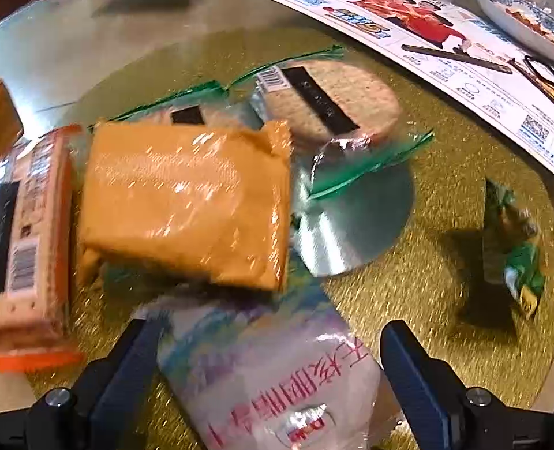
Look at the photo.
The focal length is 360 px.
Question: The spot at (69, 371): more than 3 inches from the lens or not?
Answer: yes

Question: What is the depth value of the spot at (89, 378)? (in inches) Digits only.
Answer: 3.0

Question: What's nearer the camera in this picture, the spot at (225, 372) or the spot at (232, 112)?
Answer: spot at (225, 372)

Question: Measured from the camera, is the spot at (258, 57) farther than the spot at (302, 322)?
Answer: yes

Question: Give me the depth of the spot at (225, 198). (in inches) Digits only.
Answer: 4.3

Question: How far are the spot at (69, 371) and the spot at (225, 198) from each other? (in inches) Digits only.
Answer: 3.8

